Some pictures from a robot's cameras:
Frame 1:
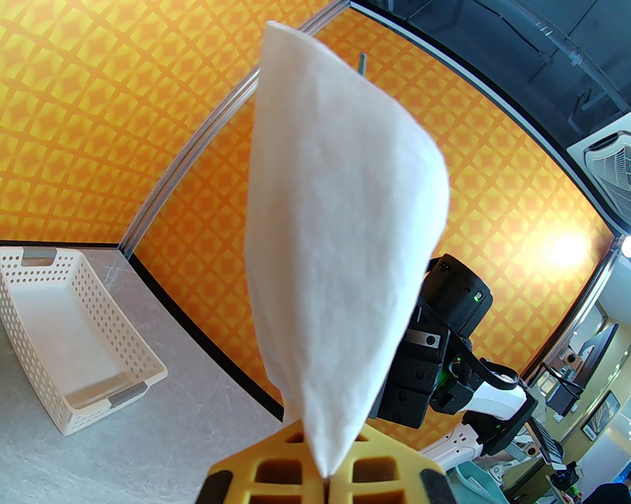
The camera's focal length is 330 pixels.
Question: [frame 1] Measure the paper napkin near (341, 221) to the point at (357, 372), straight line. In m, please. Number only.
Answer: 0.028

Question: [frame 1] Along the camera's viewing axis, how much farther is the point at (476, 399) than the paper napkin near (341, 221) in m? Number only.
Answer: 0.255

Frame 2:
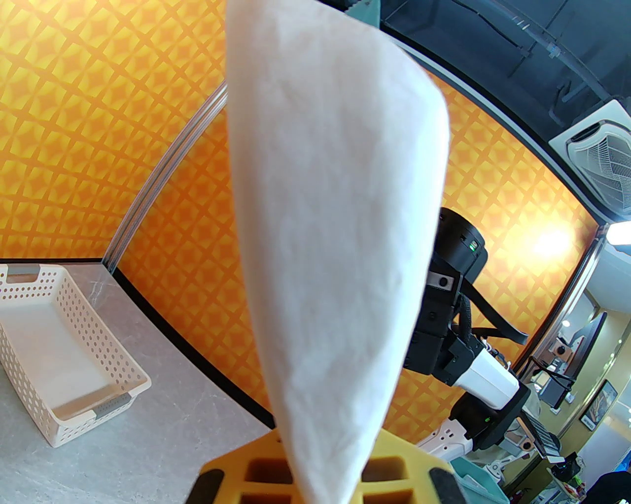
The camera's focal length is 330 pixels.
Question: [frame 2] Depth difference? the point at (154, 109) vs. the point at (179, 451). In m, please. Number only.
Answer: 0.171

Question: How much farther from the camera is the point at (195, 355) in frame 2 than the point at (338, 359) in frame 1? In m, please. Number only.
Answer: 0.702

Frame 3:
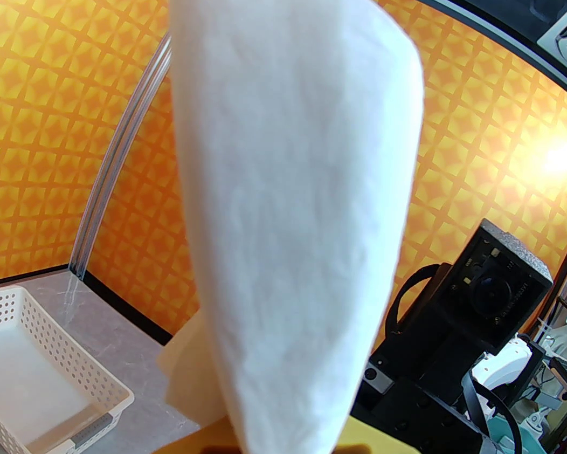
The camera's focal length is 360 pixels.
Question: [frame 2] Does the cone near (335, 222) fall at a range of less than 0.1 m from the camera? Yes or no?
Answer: Yes.

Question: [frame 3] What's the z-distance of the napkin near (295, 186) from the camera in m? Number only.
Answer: 0.045

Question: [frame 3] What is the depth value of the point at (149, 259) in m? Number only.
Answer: 0.785

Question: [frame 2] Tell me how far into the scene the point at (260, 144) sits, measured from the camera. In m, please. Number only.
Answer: 0.046

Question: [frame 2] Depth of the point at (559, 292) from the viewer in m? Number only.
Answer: 0.657

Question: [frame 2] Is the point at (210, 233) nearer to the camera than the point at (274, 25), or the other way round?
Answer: point at (274, 25)

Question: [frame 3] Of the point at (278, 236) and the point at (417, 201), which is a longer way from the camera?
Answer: point at (417, 201)

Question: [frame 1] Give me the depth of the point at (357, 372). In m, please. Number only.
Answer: 0.059

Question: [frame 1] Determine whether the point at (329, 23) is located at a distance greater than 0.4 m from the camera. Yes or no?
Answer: Yes.

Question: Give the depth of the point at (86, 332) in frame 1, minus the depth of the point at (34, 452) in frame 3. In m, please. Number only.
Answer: 0.152

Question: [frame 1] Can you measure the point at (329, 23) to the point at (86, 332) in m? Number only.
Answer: 0.920

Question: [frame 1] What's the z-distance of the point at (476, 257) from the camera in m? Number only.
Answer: 0.685

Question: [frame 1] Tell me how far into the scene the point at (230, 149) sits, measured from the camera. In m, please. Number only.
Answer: 0.770

